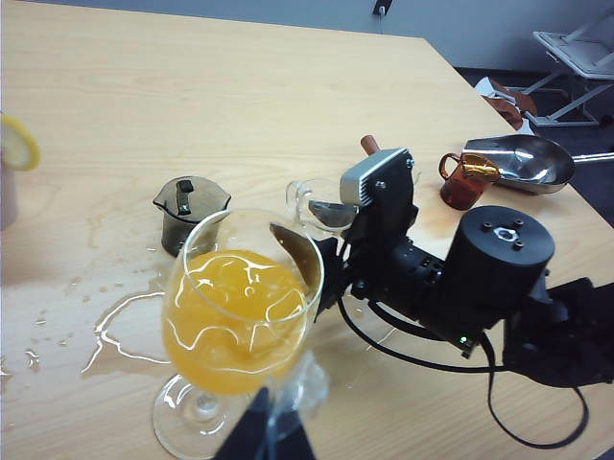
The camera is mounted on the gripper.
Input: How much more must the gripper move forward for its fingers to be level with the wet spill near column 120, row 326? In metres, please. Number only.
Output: 0.212
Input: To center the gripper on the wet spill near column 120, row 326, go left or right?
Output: left
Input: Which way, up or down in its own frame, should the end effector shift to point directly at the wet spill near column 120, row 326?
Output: down
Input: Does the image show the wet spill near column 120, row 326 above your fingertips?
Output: yes
